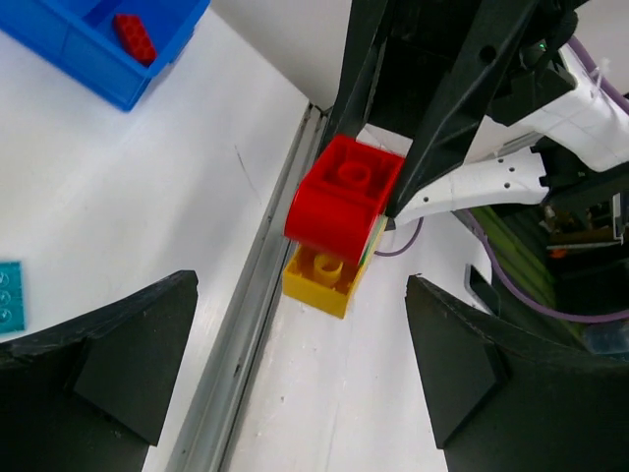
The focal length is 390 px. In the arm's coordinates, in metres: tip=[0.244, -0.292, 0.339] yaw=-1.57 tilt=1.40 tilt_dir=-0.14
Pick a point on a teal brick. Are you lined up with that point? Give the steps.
Teal brick: at (9, 292)
Spot straight below the gripper: (96, 370)
Gap right in the picture ≈ -0.088 m
Gap up in the picture ≈ 0.055 m
Picture right, in the arm's axes = (cos(yaw), sin(yaw)) = (cos(-1.57), sin(-1.57)) = (0.001, -1.000)
Picture up, in the arm's axes = (-sin(yaw), cos(yaw)) = (1.000, 0.001)
Move = gap right · picture right + gap up · picture up = -0.088 · (0.001, -1.000) + 0.055 · (1.000, 0.001) = (0.055, 0.088) m
New position = tip + move = (0.244, -0.292) + (0.055, 0.088) = (0.299, -0.204) m
Distance to move = √(0.055² + 0.088²) = 0.104 m
Lined up (within 0.02 m)? 0.104 ≥ 0.02, so no
